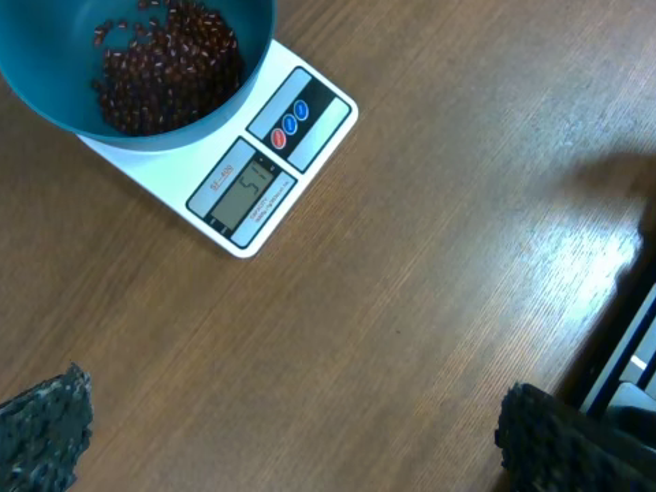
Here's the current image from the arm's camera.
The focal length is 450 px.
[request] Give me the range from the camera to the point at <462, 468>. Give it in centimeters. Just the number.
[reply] 33.3
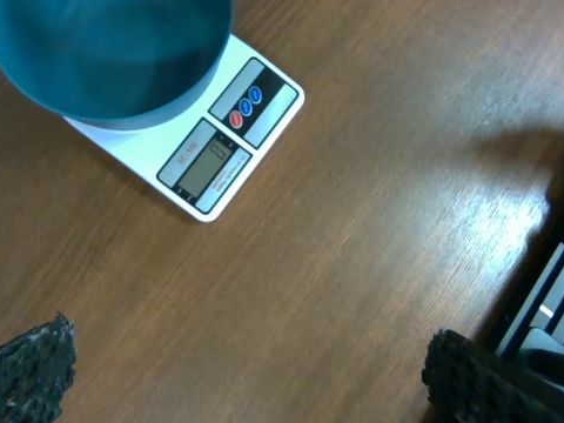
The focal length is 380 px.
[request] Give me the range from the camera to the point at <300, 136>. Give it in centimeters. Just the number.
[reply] 36.0
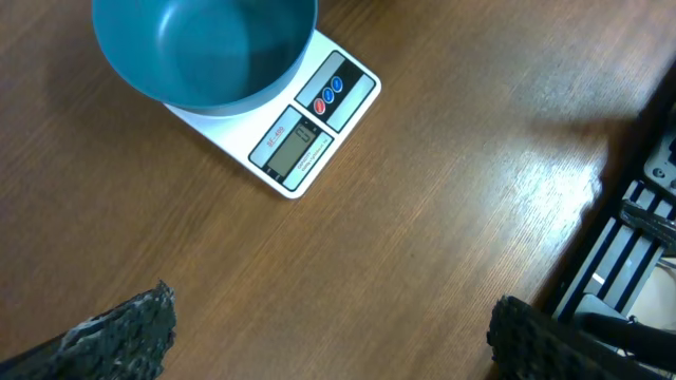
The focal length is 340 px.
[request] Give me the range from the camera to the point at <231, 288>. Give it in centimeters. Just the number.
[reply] 32.8
